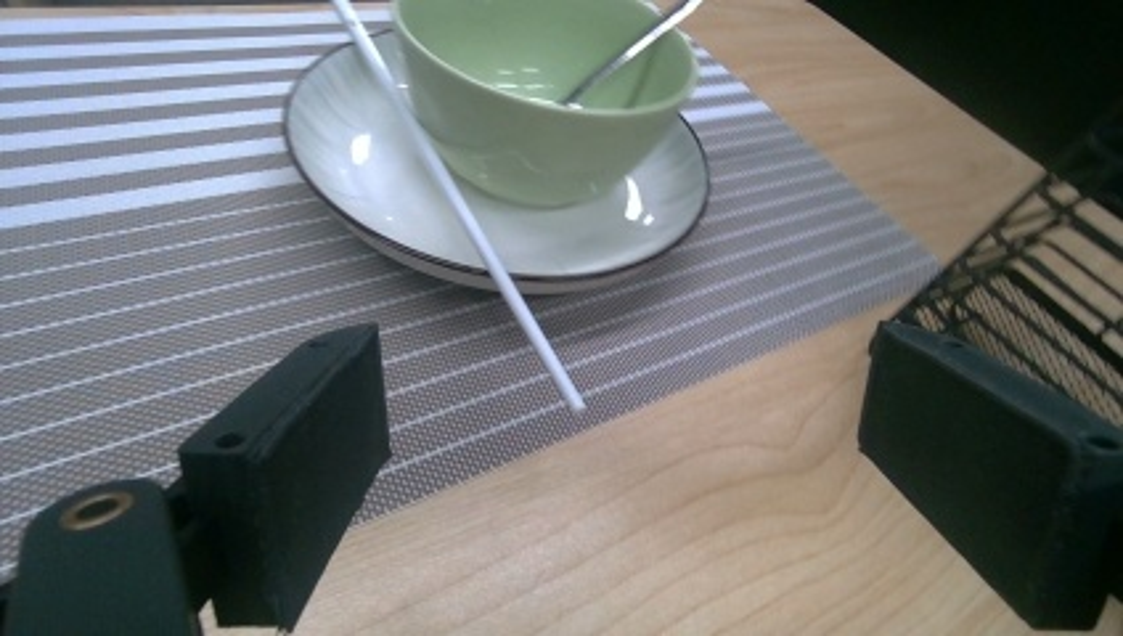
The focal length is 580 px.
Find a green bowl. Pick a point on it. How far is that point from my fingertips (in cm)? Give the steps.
Where the fingertips would meet: at (611, 356), depth ≈ 11.4 cm
Green bowl: at (501, 54), depth ≈ 26.9 cm
Forward = object depth - fingertip depth = 26.9 - 11.4 = 15.5 cm
Right of the fingertips ≈ -3.8 cm
Down from the fingertips ≈ -13.1 cm
Straight-line distance = √(forward² + right² + down²) = √(15.5² + (-3.8)² + (-13.1)²) = 20.6 cm
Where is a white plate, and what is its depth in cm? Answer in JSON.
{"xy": [570, 247], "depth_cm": 24.4}
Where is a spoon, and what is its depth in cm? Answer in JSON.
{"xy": [658, 27], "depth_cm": 24.8}
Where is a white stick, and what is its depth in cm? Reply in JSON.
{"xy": [562, 380], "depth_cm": 16.6}
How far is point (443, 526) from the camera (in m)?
0.172
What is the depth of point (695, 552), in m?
0.182
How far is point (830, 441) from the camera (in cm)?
21.9
